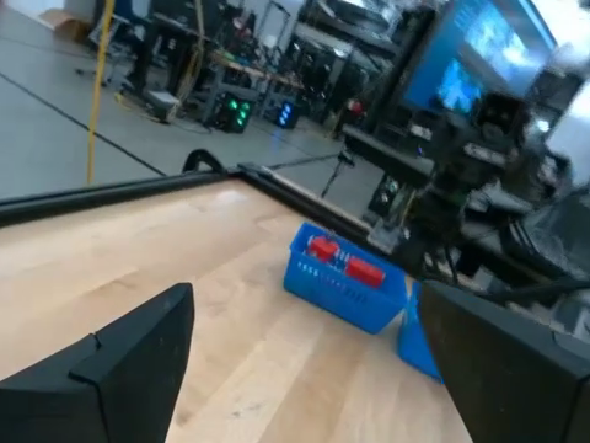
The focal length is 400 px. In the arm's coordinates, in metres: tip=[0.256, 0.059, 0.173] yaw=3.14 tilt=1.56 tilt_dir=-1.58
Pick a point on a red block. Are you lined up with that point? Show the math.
Red block: at (360, 270)
Spot straight below the gripper: below the picture
Gap right in the picture: about 0.161 m
Gap up in the picture: about 0.338 m
Picture right, in the arm's axes = (cos(yaw), sin(yaw)) = (cos(3.14), sin(3.14)) = (-1.000, 0.002)
Picture up, in the arm's axes = (-sin(yaw), cos(yaw)) = (-0.002, -1.000)
Move = gap right * picture right + gap up * picture up = 0.161 * (-1.000, 0.002) + 0.338 * (-0.002, -1.000) = (-0.162, -0.338) m
New position = tip + move = (0.256, 0.059) + (-0.162, -0.338) = (0.094, -0.279) m
Distance to move = sqrt((-0.162)^2 + (-0.338)^2) = 0.375 m
Lined up (within 0.02 m)? 0.375 >= 0.02, so no
